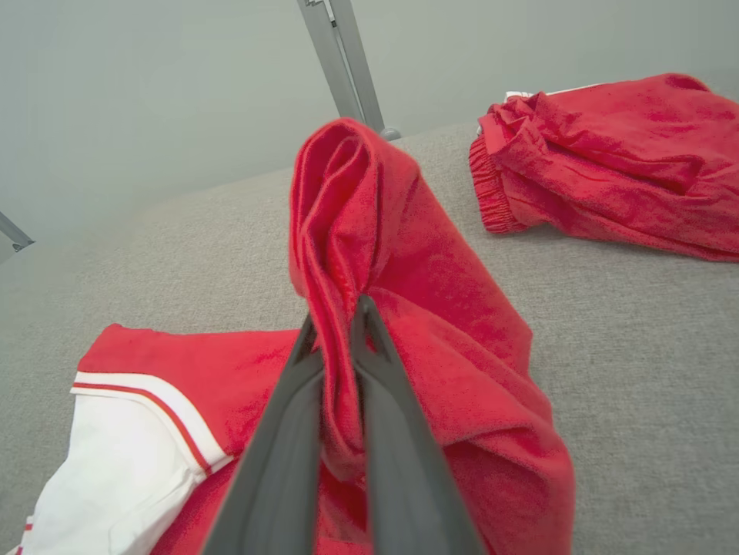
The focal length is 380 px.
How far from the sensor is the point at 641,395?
0.573 ft

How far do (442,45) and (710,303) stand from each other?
0.494 meters

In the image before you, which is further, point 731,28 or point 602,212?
point 731,28

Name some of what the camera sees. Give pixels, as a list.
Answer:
- red garment (421, 285)

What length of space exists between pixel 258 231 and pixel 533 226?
222mm

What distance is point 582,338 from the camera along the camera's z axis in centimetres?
19.7

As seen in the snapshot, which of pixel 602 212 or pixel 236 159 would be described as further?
pixel 236 159

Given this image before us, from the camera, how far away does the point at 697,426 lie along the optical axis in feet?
0.534

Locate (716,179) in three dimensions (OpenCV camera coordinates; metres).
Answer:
(0.163, -0.046, 0.188)

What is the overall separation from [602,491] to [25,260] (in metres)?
0.674

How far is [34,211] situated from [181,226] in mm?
716

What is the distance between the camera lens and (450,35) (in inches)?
20.95

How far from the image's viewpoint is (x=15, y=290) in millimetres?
419

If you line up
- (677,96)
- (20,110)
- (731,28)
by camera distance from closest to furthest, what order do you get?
(677,96) → (731,28) → (20,110)

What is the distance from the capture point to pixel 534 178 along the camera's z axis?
0.213 metres

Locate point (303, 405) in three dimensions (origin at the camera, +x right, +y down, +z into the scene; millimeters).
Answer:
(-12, 24, 69)

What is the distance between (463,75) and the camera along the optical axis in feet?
1.882

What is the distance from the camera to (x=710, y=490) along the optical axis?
0.488 feet
